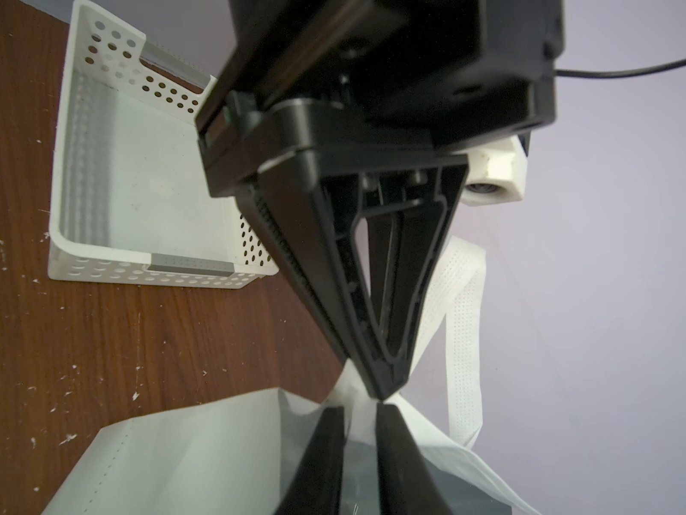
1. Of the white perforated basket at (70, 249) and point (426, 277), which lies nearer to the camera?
point (426, 277)
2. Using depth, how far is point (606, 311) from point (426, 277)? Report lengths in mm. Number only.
468
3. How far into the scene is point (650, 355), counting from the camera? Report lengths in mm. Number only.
381
